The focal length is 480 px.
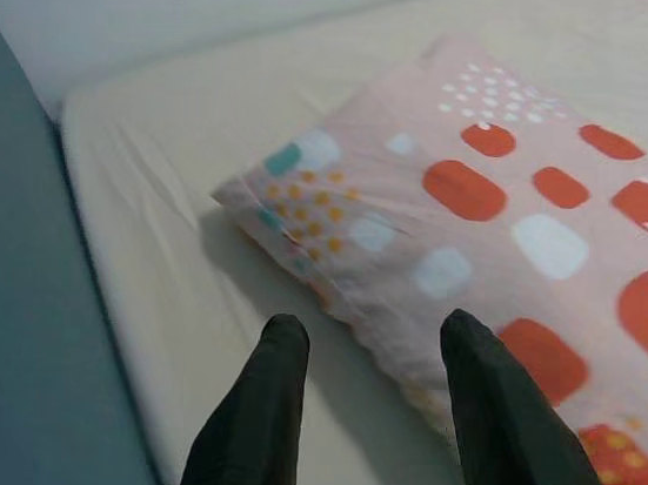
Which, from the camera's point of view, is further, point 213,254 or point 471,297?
point 213,254

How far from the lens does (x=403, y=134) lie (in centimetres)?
44.3

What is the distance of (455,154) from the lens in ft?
1.370

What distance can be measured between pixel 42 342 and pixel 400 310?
25.1 centimetres

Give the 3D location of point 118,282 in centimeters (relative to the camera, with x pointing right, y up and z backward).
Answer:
(-23.1, -4.5, -54.2)

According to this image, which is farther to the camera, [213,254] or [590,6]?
[590,6]

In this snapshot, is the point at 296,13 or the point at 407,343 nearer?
the point at 407,343

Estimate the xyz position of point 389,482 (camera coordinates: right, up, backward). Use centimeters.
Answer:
(5.5, -20.1, -39.1)

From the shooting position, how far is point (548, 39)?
876mm

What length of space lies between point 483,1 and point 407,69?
2.051 ft

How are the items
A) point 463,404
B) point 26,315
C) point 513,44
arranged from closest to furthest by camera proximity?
point 463,404, point 26,315, point 513,44

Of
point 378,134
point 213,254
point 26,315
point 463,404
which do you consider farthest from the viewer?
point 213,254

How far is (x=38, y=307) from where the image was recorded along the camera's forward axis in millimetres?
339

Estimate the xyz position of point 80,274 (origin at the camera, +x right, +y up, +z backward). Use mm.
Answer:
(-256, -34, -507)

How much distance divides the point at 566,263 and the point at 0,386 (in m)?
0.356

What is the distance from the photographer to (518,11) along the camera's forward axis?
3.147 ft

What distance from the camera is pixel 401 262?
379 millimetres

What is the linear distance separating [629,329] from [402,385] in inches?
6.43

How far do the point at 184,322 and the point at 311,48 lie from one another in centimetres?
58.4

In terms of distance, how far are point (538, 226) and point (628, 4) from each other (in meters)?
0.898

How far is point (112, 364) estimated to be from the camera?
46.4cm

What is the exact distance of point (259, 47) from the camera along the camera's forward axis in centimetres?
88.7

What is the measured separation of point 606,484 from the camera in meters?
0.273
